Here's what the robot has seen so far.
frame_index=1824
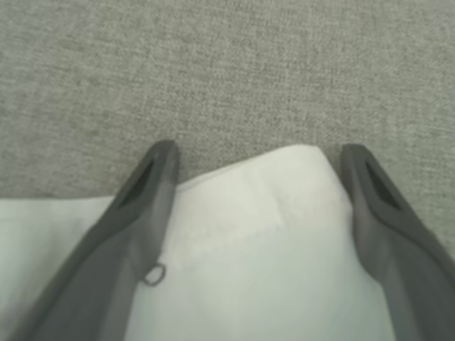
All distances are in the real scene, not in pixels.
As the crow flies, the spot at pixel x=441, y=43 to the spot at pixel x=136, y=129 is 102 millimeters.
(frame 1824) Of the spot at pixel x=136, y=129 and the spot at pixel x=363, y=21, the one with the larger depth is the spot at pixel x=363, y=21.
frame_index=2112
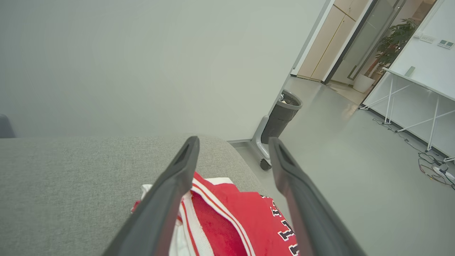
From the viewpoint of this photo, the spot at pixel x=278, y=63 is 741 millimeters away.
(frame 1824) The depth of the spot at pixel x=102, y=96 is 113 millimeters.
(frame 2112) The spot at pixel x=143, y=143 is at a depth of 342 millimeters.
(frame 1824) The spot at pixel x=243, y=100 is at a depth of 116 millimeters.
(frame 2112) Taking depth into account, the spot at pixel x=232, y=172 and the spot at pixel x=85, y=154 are 256 millimeters apart.
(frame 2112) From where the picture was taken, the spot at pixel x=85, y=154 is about 273 millimeters away.
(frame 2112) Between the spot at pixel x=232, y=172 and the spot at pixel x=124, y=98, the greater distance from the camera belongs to the spot at pixel x=124, y=98.
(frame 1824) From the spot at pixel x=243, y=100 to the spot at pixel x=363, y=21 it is 53 millimeters.
